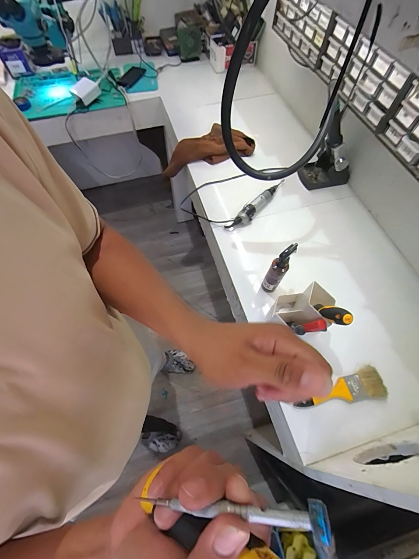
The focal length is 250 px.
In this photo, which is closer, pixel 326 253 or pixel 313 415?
pixel 313 415

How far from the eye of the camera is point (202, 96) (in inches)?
40.76

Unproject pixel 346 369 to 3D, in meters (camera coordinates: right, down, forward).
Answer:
(0.303, 0.202, 0.565)

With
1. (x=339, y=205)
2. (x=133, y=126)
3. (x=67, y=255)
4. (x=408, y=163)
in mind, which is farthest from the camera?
(x=133, y=126)

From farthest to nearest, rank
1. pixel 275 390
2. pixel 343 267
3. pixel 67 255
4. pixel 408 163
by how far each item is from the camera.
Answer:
pixel 343 267
pixel 408 163
pixel 67 255
pixel 275 390

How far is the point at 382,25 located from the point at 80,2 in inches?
41.73

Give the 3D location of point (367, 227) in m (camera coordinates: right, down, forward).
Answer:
(0.443, -0.144, 0.726)

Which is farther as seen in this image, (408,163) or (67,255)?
(408,163)

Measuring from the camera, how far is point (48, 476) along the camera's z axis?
0.194 metres

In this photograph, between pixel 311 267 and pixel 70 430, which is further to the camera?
pixel 311 267

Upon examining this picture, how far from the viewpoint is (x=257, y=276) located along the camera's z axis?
907mm

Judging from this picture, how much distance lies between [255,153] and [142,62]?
0.651 metres

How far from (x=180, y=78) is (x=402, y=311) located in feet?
3.827

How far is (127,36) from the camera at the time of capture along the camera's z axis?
1031 mm

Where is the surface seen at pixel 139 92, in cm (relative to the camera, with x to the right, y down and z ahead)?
(-28.3, -75.6, 102.6)

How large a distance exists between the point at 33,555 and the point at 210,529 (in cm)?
18.7

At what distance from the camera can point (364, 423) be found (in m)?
0.514

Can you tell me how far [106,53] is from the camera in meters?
1.057

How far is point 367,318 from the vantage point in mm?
623

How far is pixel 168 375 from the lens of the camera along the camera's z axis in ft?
4.120

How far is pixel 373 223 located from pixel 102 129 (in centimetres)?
111.2

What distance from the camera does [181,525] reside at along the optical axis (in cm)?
16.4

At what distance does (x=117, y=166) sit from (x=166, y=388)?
1.122 m
